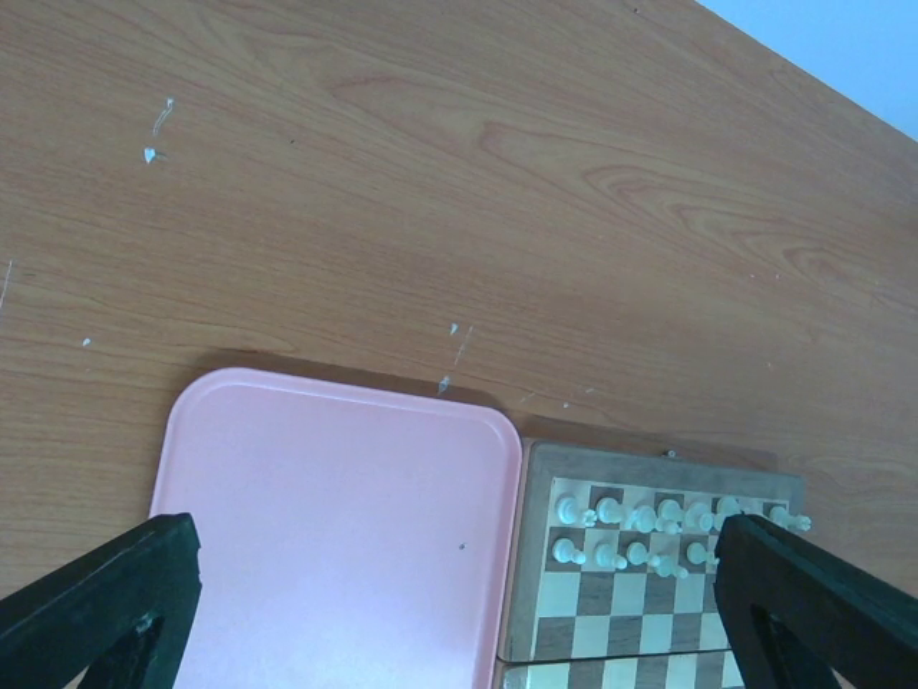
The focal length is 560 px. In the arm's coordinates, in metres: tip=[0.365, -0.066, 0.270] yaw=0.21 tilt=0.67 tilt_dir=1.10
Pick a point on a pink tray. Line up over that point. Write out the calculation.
Pink tray: at (352, 508)
Spot straight below the gripper: (263, 435)
Error right in the picture: about 0.053 m
Error up in the picture: about -0.046 m
Picture right, in the arm's axes = (cos(yaw), sin(yaw)) = (cos(0.21), sin(0.21)) = (0.978, 0.208)
Picture up, in the arm's axes = (-sin(yaw), cos(yaw)) = (-0.208, 0.978)
Move = error right * picture right + error up * picture up = 0.053 * (0.978, 0.208) + (-0.046) * (-0.208, 0.978) = (0.061, -0.034) m
Goal = tip + move = (0.365, -0.066) + (0.061, -0.034) = (0.426, -0.100) m
Distance to move = sqrt(0.061^2 + (-0.034)^2) = 0.070 m
Lined up before the move (within 0.02 m)? 0.070 >= 0.02, so no
